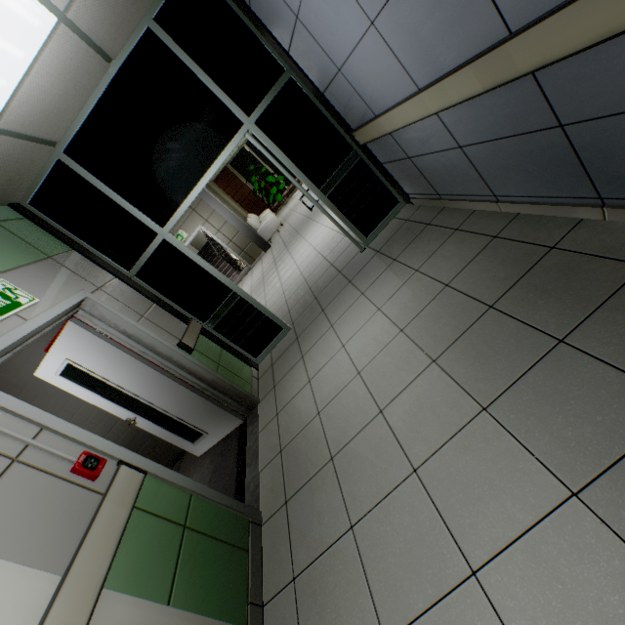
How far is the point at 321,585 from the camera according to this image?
171cm

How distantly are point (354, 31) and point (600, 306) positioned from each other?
225 cm

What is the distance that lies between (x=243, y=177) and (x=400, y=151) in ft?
46.8

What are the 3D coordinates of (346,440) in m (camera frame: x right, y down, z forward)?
(0.24, 0.92, 2.25)

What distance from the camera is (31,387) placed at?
4020 mm

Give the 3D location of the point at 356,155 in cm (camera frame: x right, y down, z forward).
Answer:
(54, -190, 379)

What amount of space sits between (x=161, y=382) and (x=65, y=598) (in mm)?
2209

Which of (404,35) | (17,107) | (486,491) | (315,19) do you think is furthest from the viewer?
(17,107)

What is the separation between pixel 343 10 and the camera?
2.02 meters

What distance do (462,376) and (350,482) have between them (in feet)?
3.18

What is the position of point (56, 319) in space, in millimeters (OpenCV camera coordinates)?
(-2126, 61, 2592)

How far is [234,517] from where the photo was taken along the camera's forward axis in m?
2.28

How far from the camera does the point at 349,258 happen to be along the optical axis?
4.45 m

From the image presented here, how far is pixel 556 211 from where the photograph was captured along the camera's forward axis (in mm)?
2023

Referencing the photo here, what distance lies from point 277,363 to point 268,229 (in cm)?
788

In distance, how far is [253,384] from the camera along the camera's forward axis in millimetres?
4004

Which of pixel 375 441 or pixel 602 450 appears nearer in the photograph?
pixel 602 450

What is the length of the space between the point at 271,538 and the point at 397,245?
9.78 feet

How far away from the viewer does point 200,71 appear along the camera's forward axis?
3.23 metres

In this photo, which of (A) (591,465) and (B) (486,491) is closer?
(A) (591,465)

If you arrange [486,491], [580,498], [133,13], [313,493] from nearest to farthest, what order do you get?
1. [580,498]
2. [486,491]
3. [313,493]
4. [133,13]

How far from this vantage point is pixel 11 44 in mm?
2092

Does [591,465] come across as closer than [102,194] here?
Yes
